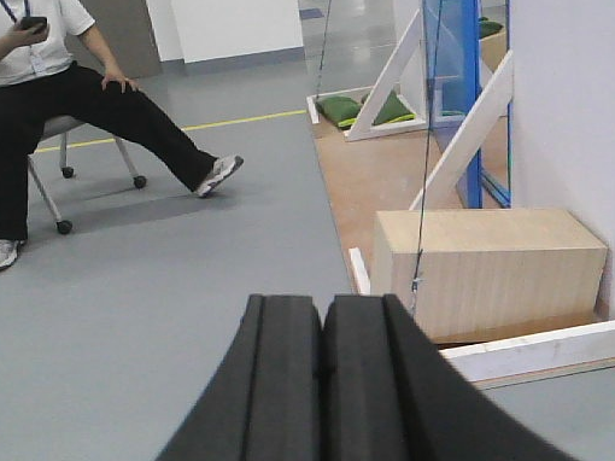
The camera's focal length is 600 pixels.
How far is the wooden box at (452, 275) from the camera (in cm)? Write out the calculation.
Physical span ≈ 51.3 cm
Edges: (370, 275), (599, 275)
Span in pixels = 599 − 370 = 229 px
Distance = focal length × physical span / span in pixels = 600 × 51.3 / 229 = 134.4 cm
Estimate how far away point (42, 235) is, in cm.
241.5
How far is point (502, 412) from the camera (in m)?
0.089
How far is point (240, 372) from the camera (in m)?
0.096
